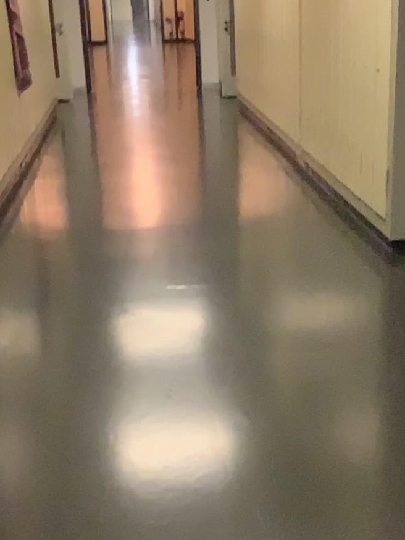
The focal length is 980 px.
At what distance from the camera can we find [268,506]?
2.79 m

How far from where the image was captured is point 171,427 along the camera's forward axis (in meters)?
3.35

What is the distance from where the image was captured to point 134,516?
9.10ft

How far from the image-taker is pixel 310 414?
3.41 meters

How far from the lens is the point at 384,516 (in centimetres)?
269
